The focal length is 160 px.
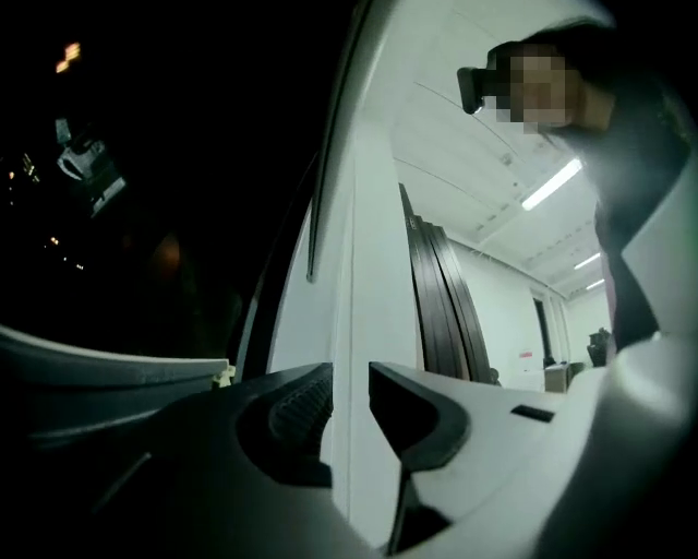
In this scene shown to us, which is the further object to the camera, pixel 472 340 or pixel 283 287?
pixel 472 340

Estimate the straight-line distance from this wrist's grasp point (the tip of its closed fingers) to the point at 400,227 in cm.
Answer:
39.3

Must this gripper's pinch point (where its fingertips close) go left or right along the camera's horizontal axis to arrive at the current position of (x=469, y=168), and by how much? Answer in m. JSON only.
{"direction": "right", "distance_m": 1.383}

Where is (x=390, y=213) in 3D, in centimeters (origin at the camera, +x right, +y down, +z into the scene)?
(11.8, -19.1, 43.7)

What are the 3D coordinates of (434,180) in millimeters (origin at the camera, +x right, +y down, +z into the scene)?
(1031, -1215, 1678)

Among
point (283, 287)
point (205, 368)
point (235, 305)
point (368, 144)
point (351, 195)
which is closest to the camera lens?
point (205, 368)

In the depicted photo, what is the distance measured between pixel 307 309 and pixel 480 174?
7.910 ft

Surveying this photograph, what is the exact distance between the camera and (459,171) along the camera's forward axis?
59.21 inches

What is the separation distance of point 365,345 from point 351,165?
0.559 m

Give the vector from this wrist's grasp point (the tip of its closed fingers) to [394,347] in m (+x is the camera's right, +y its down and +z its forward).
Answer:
(0.074, 0.068, 0.173)

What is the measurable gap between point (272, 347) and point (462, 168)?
234.6 centimetres

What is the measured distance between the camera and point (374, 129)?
0.775 metres

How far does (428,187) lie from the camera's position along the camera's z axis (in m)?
1.782

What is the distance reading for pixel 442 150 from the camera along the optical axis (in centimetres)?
133.1

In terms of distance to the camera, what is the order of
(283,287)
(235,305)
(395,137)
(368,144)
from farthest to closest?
(395,137) → (368,144) → (283,287) → (235,305)

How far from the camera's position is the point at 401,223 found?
432 millimetres

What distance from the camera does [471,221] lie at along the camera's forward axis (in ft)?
6.958

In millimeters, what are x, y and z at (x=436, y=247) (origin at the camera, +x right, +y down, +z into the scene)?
(411, -159, 711)

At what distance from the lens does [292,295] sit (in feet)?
0.902

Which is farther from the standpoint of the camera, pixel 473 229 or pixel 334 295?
pixel 473 229

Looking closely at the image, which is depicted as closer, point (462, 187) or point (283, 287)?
point (283, 287)

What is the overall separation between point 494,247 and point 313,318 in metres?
3.432

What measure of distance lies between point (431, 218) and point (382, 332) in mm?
2477

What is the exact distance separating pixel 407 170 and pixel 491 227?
64.66 inches

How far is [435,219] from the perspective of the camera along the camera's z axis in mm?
2225

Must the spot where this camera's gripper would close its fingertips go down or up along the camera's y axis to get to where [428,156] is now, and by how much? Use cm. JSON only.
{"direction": "up", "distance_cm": 140.3}

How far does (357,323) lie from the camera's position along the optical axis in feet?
0.933
